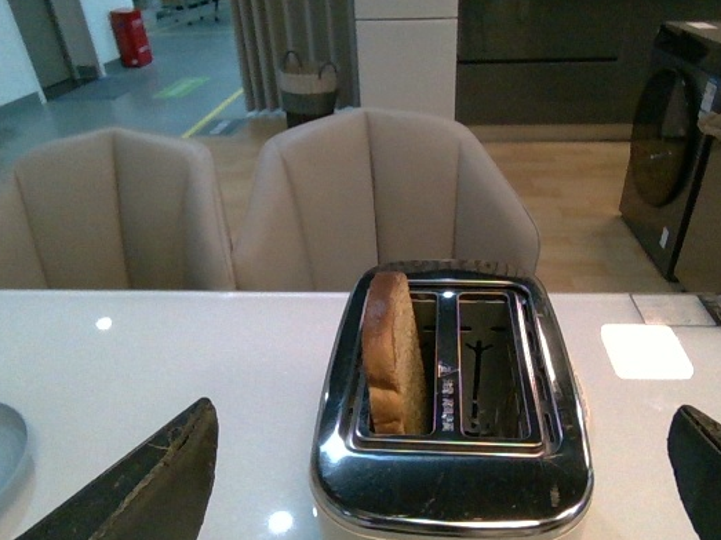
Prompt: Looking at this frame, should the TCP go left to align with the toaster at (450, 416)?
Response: No

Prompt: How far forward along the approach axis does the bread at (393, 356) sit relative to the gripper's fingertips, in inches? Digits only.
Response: 7.0

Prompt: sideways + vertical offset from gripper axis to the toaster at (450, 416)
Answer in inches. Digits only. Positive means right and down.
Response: [0.9, 5.7]

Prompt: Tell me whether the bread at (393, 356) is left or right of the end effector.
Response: left

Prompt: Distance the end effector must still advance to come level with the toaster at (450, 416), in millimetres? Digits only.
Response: 162

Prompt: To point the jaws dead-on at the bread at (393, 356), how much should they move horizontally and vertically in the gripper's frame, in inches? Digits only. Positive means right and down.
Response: [-0.4, 4.5]

